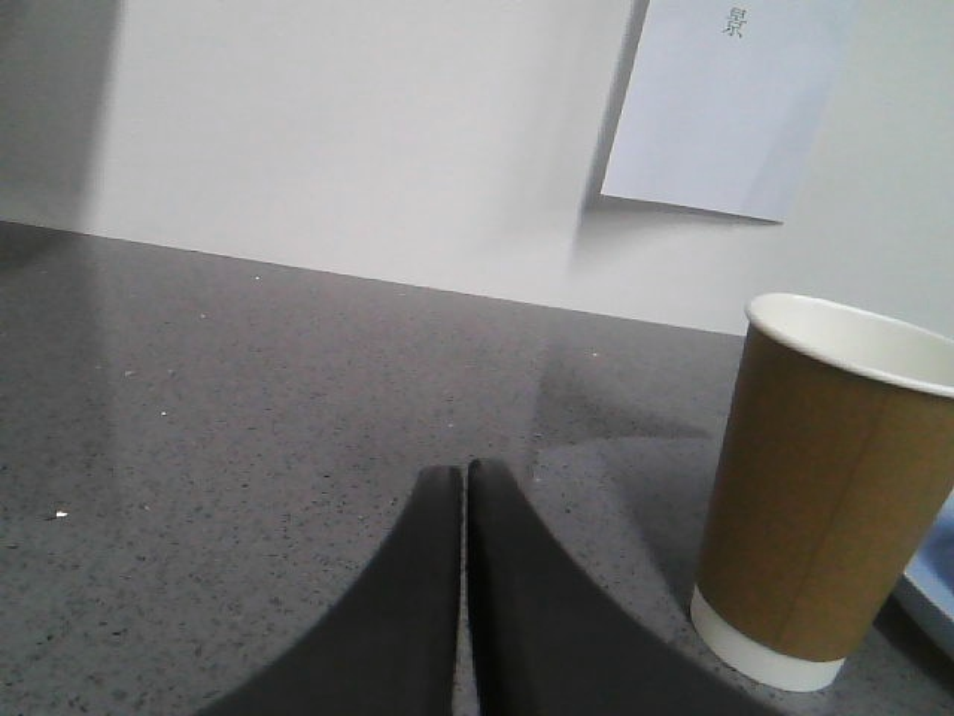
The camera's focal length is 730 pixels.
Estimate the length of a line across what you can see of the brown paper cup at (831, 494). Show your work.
True size ≈ 14.3 cm
Edges: (793, 689), (867, 313)
Size in the image = √((867 − 793)² + (689 − 313)²) = 383 px
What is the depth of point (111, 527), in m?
0.290
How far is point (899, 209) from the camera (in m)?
0.681
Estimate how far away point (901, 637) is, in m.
0.305
